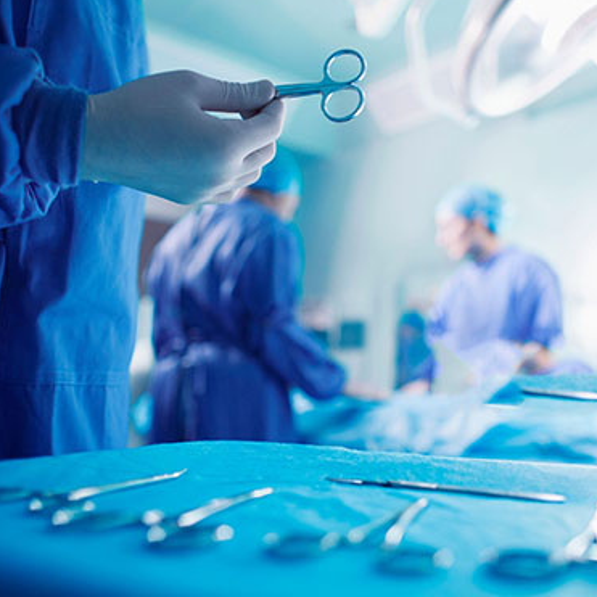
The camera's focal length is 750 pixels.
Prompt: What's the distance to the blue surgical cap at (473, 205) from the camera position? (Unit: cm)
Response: 244.4

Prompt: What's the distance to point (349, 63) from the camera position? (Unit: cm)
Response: 84.9

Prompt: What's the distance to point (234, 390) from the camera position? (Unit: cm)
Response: 173.6

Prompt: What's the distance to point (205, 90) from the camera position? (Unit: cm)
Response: 76.4

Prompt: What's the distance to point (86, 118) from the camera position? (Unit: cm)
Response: 71.1

